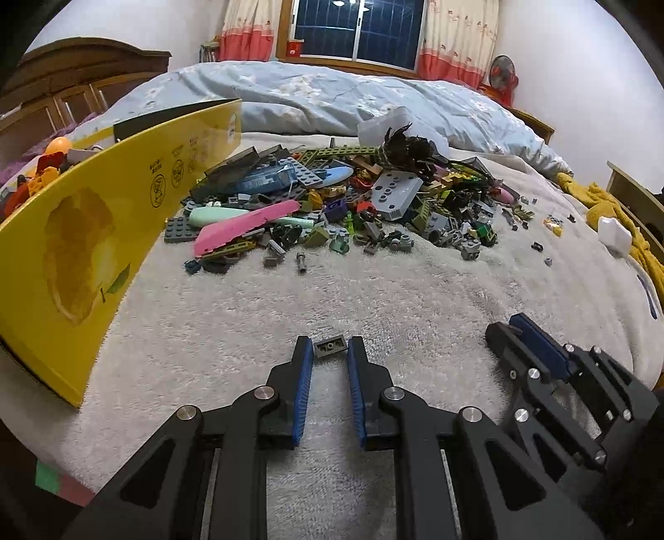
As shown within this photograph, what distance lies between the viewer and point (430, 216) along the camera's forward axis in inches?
8.64

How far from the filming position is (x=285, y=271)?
0.509 feet

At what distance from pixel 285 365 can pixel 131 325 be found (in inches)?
3.84

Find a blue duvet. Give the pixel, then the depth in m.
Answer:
(332, 96), 0.522 m

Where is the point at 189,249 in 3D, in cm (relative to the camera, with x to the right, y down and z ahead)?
(-10.1, -2.2, 16.1)

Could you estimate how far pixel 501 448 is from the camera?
0.156ft

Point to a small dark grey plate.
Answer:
[330, 346]

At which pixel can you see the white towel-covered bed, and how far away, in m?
(374, 299), 0.146 m

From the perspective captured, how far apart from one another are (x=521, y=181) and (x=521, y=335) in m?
0.518

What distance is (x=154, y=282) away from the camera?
5.33 inches

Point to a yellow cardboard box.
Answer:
(82, 241)

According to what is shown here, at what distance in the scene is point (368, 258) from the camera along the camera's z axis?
0.565ft

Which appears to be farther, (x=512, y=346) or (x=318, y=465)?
(x=512, y=346)

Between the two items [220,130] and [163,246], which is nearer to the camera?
[163,246]

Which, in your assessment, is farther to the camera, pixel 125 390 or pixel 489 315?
pixel 489 315

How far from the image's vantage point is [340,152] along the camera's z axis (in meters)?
0.251

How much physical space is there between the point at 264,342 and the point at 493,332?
12.8 centimetres

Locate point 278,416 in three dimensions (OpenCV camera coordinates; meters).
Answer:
(-0.017, 0.044, 0.073)

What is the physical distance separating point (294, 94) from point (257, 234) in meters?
0.573

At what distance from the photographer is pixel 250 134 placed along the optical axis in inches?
17.35

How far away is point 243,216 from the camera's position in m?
0.167
